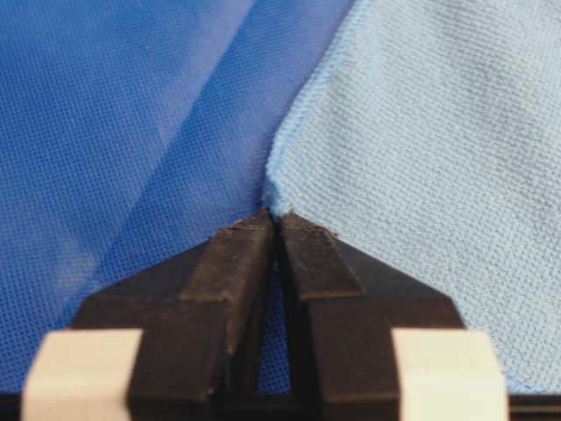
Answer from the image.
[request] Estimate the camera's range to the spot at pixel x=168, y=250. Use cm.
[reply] 16.3
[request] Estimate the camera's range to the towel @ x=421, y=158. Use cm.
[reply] 17.3
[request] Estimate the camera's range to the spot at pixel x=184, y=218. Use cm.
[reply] 15.6
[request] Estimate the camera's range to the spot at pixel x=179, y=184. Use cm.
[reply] 15.8
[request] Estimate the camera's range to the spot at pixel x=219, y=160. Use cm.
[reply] 16.0
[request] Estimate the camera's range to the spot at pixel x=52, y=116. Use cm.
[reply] 16.4
